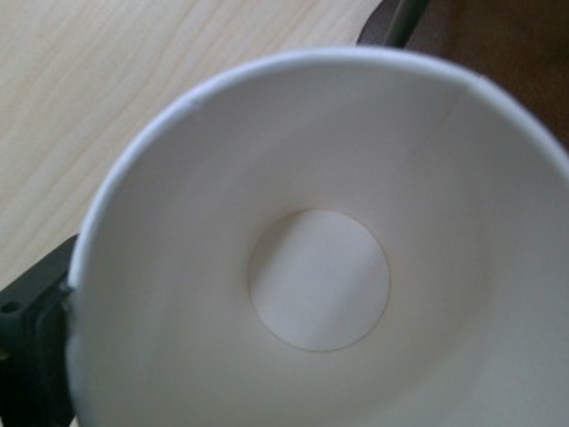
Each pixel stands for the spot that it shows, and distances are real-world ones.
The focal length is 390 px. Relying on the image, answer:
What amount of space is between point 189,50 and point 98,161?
0.067 metres

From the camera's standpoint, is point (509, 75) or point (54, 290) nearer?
point (54, 290)

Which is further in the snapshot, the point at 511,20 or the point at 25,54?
the point at 25,54

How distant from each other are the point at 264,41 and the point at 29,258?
14.7cm

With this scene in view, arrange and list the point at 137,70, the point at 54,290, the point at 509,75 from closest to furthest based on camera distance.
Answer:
1. the point at 54,290
2. the point at 509,75
3. the point at 137,70

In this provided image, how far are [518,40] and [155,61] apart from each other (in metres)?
0.156

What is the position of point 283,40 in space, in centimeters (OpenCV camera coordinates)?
(-0.1, -7.9, 17.6)

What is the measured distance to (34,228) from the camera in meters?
0.171

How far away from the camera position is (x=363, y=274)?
156 mm

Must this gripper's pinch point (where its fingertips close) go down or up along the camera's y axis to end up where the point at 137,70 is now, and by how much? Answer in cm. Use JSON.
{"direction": "up", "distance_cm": 7.5}

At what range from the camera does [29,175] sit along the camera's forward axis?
174mm

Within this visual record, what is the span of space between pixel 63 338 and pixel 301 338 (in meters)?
0.109

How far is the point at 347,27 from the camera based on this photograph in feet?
0.572

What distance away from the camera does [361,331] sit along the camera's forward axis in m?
0.152

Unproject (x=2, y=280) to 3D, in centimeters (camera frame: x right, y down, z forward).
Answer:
(-13.0, 3.1, 16.9)

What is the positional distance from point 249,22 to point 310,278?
0.394ft

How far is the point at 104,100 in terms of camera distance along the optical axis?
6.98 inches

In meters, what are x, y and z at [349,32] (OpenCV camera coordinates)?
(0.029, -0.081, 0.174)

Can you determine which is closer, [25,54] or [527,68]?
[527,68]

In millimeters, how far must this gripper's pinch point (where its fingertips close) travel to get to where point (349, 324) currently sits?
60

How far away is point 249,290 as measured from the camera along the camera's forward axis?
15.3 cm

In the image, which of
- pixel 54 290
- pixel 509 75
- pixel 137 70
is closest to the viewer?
pixel 54 290

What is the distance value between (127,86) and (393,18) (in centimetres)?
12.1

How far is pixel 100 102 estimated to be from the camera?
6.98 inches

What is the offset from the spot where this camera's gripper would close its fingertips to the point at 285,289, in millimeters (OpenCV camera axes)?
(-4, 24, 45)

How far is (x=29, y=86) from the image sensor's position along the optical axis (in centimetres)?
18.0

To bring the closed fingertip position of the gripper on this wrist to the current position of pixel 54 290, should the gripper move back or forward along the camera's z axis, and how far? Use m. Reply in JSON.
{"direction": "back", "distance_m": 0.053}
